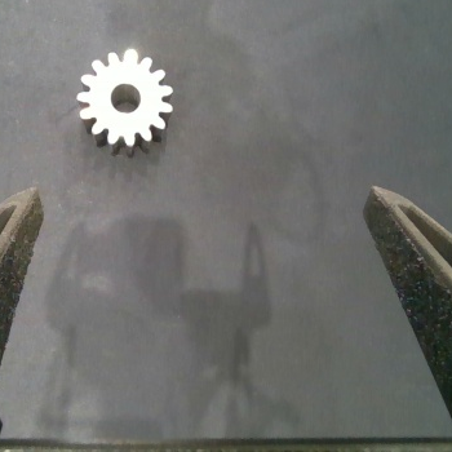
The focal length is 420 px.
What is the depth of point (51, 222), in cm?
24.5
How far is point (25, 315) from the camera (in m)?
0.243
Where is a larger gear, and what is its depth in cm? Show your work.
Pixel: (134, 122)
Edges: (125, 52), (125, 145)
Size in the image = 145 - 52 = 93 px
Real size ≈ 4.9 cm
Depth = focal length · real size / size in the image = 420 · 4.9 / 93 = 22.1 cm
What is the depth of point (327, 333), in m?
0.260
